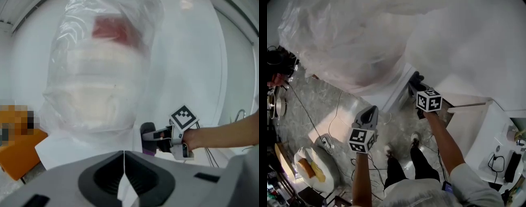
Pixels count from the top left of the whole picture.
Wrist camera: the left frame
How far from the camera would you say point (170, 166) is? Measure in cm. 5.7 cm
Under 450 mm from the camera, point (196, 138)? Yes
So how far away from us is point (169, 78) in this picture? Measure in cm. 49.0 cm
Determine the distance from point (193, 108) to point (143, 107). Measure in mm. 383 mm
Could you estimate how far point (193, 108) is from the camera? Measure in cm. 51.0 cm
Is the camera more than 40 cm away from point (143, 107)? Yes
